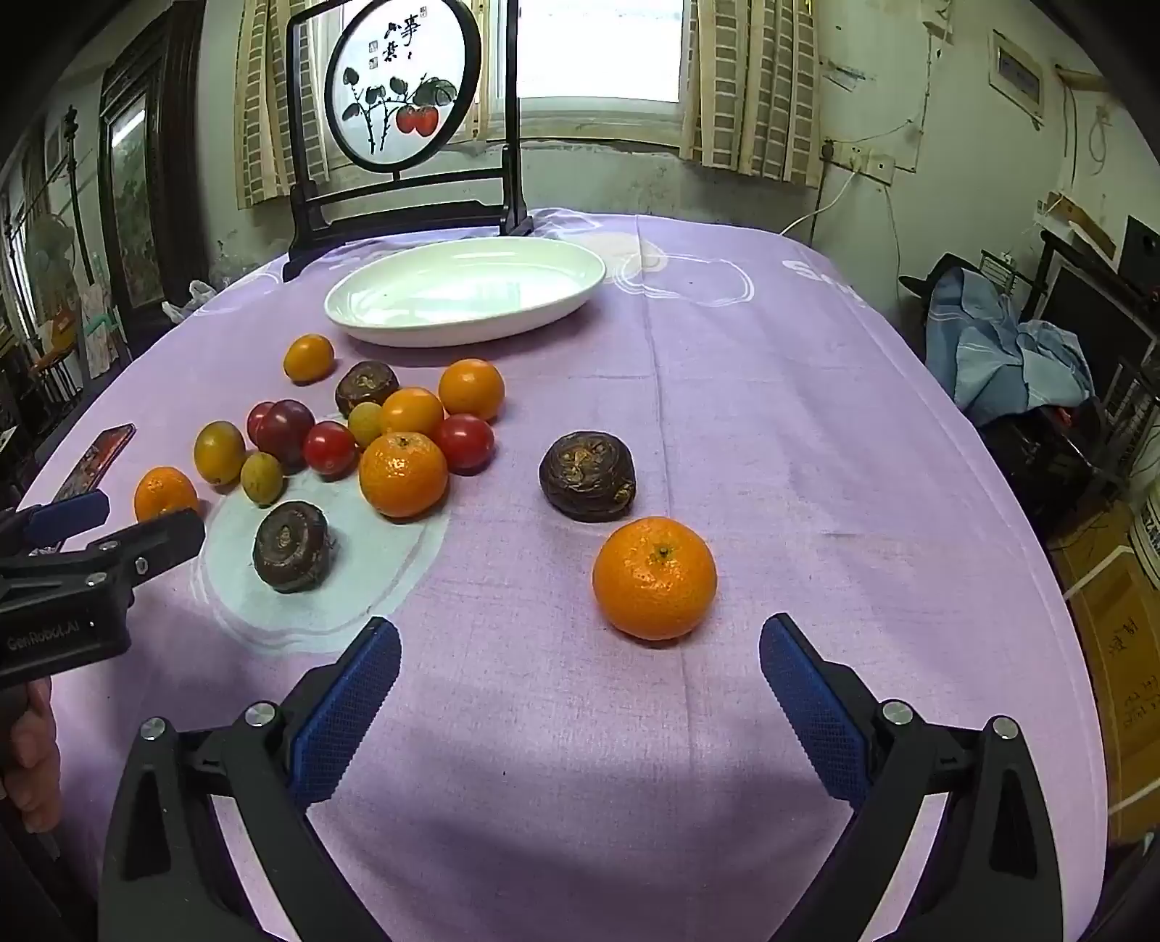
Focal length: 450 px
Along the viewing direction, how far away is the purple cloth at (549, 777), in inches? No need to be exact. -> The depth is 5 inches.
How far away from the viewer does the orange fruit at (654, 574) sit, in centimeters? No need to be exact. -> Depth: 15 centimeters.
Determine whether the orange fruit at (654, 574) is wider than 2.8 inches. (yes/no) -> no
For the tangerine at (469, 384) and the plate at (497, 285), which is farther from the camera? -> The farther one is the plate.
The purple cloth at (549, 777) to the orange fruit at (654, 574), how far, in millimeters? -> About 78 millimeters.
